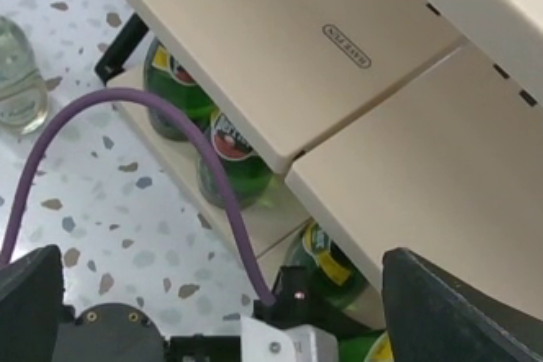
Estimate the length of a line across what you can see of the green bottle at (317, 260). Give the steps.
True span ≈ 6.4 cm
Edges: (294, 237), (355, 298)
Span in pixels = √((355 − 294)² + (298 − 237)²) = 86 px
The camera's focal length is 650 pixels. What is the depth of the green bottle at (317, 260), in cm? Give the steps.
Depth = focal length × true span / span in pixels = 650 × 6.4 / 86 = 48.4 cm
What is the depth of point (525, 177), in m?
0.39
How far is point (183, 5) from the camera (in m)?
0.42
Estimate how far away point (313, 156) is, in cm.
38.5
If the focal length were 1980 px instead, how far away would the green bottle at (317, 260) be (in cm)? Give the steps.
Depth = focal length × true span / span in pixels = 1980 × 6.4 / 86 = 147.3 cm
